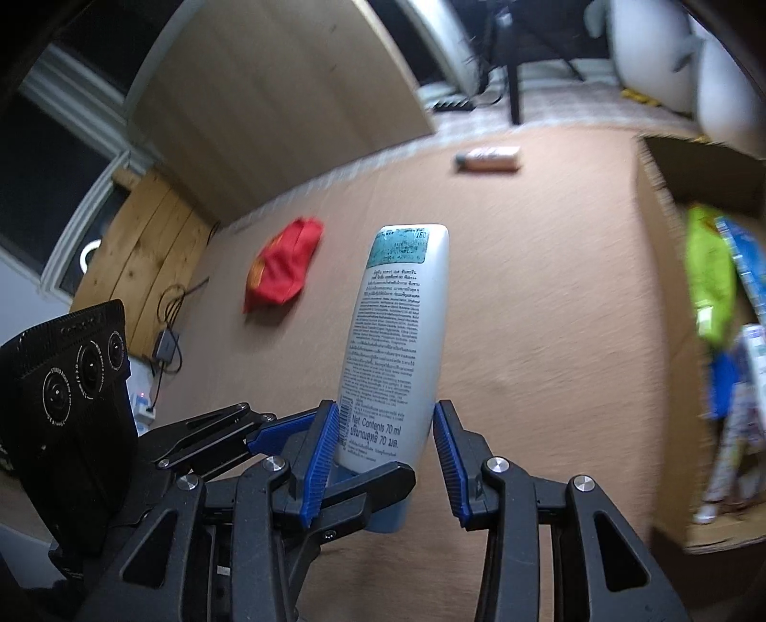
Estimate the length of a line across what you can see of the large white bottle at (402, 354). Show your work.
Physical size ≈ 3.9 cm
Endpoints: (347, 346), (440, 361)
Size in the image = √((440 − 347)² + (361 − 346)²) = 94 px
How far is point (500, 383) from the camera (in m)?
0.184
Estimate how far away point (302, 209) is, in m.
0.427
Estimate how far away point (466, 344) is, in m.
0.208
